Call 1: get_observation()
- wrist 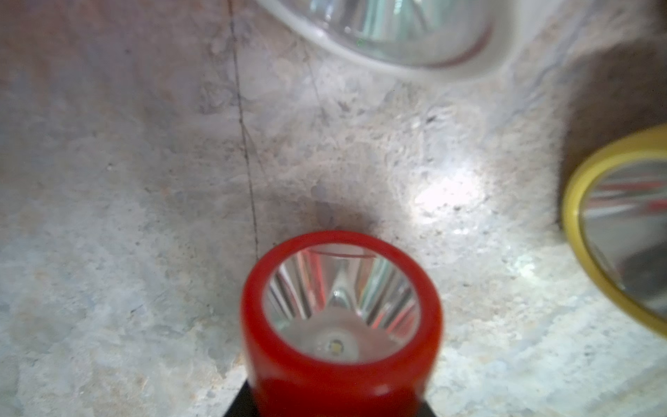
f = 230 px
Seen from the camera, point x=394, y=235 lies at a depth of 0.080 m.
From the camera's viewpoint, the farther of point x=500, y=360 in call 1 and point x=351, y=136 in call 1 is point x=500, y=360 in call 1.
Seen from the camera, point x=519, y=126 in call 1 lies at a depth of 0.066 m.
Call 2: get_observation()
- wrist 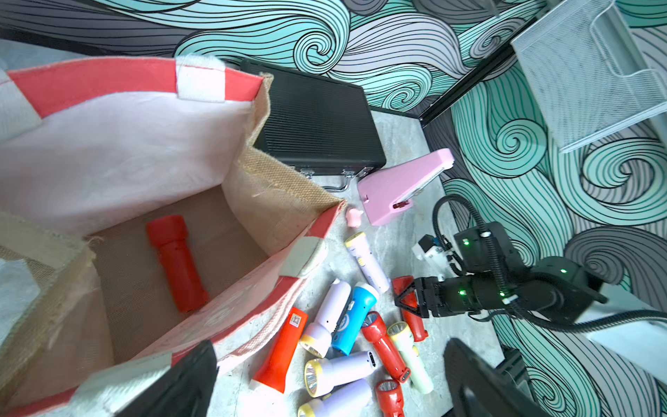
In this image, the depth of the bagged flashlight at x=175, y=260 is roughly 0.305 m.
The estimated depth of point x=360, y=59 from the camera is 0.576 m.
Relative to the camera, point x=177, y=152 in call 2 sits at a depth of 0.274 m.
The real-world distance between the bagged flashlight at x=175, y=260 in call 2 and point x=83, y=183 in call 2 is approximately 0.123 m.
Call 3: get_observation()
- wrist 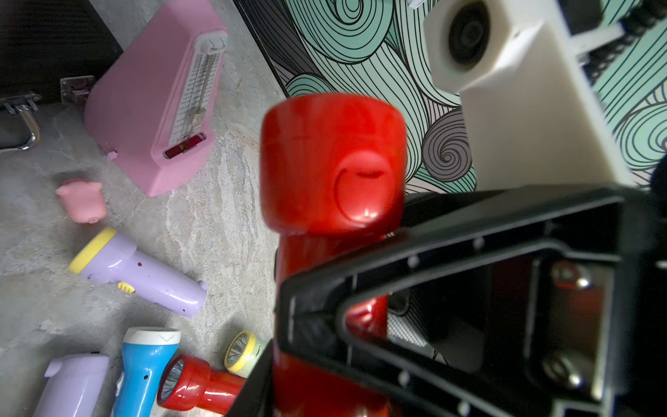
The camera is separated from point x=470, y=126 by 0.111 m.
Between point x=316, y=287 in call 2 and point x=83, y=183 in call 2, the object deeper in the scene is point x=316, y=287 in call 2.
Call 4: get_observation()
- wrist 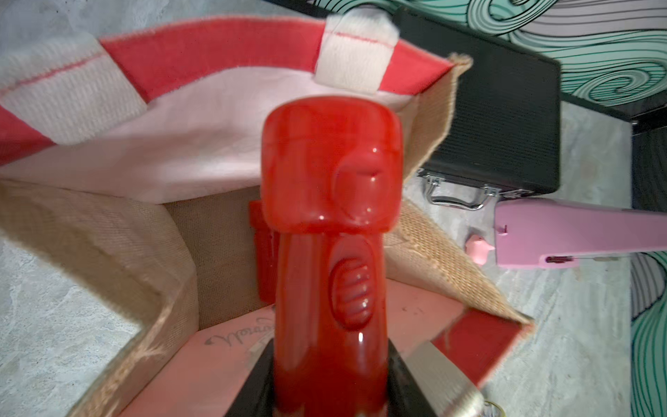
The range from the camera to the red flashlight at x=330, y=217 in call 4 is 0.064 m.
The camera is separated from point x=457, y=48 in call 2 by 0.623 m.
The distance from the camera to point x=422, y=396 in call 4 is 0.062 m.
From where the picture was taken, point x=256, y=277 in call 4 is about 0.297 m away.
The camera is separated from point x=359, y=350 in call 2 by 0.438 m.
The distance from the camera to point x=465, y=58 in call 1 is 0.060 m.
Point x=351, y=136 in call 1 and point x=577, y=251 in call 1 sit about 0.073 m from each other.
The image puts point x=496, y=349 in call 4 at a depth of 0.125 m.
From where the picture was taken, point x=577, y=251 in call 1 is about 0.070 m away.
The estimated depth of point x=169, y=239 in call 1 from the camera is 0.085 m.
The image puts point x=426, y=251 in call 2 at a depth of 0.493 m.
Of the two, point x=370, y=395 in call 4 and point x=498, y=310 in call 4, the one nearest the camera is point x=370, y=395 in call 4.
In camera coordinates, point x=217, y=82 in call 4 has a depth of 0.131 m.
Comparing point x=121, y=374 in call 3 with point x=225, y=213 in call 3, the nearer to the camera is point x=121, y=374 in call 3.
